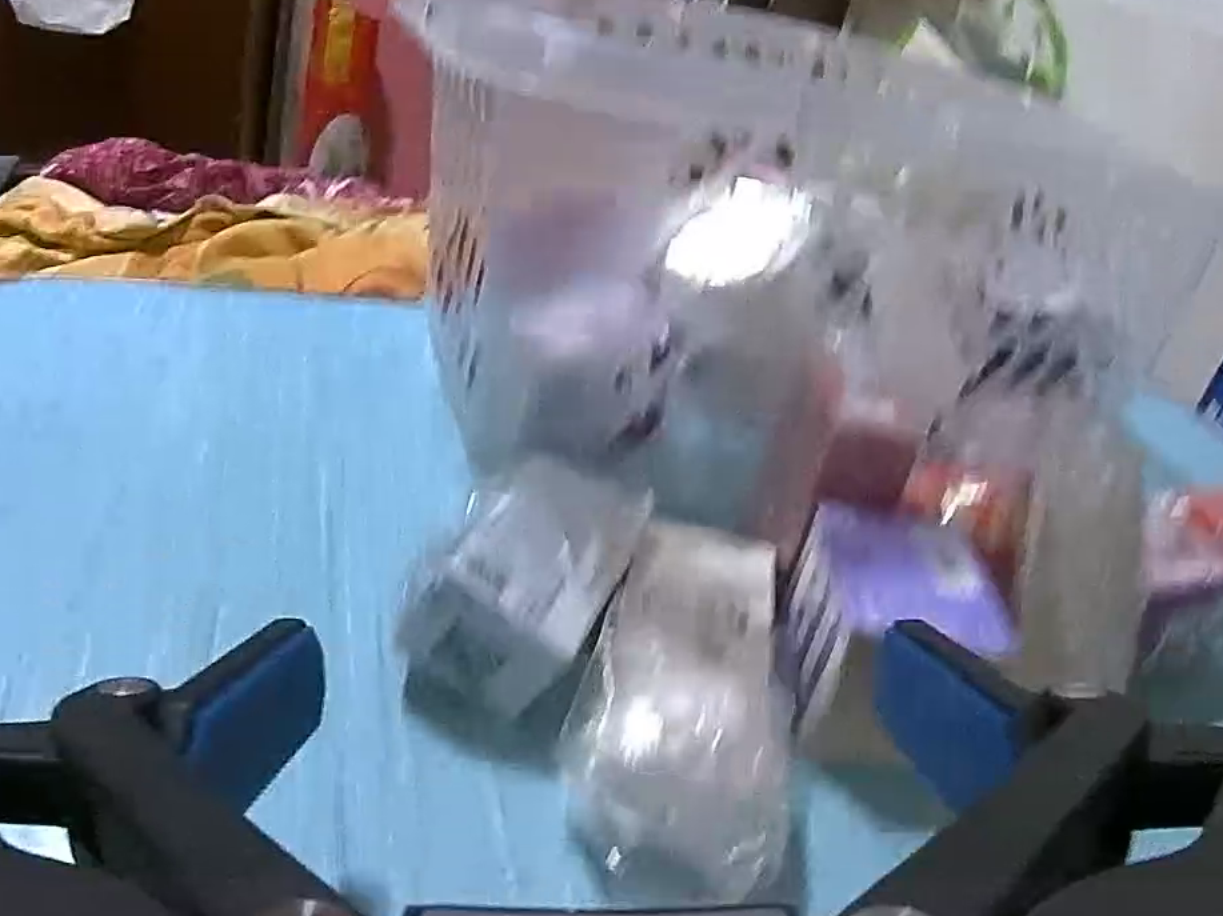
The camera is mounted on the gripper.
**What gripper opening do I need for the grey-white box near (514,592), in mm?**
About 36 millimeters.

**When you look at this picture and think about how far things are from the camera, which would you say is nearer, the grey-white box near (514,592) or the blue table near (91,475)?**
The grey-white box.

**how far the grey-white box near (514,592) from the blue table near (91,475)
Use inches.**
About 5.1 inches.

